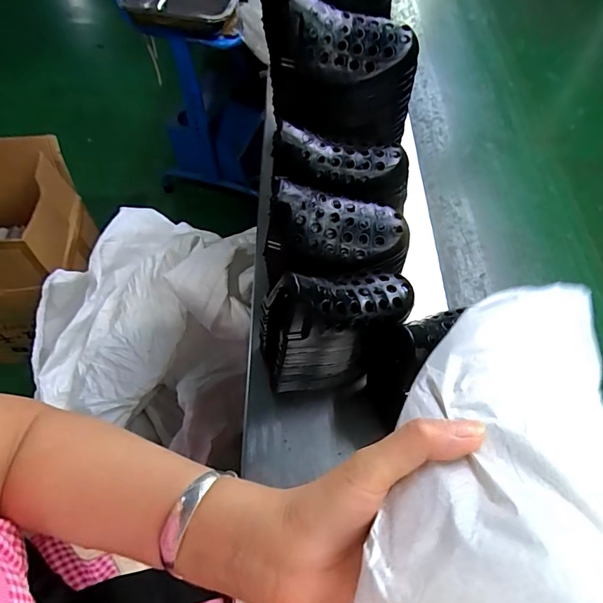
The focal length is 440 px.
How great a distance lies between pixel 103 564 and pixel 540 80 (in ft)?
3.376

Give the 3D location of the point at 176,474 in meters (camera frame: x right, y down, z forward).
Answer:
(-0.070, 0.098, 0.246)

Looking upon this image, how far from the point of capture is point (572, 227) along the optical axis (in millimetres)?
622

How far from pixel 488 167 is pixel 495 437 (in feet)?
1.992

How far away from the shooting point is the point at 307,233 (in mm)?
442

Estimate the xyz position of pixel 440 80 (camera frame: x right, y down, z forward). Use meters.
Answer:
(0.260, -0.408, 0.817)

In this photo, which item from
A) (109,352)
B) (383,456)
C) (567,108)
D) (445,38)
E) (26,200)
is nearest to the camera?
(383,456)

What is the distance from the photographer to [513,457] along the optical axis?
188 mm

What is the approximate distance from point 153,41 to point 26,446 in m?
1.283

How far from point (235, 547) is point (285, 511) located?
0.031 m

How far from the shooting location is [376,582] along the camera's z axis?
0.545 ft

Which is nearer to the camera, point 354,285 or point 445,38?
point 354,285

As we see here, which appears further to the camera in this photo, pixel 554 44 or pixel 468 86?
pixel 554 44

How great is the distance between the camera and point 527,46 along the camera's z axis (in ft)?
3.006

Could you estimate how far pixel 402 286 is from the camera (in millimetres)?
414

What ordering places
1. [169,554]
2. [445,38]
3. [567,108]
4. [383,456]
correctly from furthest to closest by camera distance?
[445,38], [567,108], [169,554], [383,456]

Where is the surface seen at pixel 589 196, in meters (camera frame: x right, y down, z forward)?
(0.449, -0.162, 0.661)

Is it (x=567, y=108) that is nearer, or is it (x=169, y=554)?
(x=169, y=554)

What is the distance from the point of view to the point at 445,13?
957mm

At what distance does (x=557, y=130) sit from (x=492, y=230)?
12.29 inches

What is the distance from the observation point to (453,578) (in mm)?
152

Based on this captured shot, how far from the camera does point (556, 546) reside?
0.150 meters

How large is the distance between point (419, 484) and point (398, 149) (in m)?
0.379
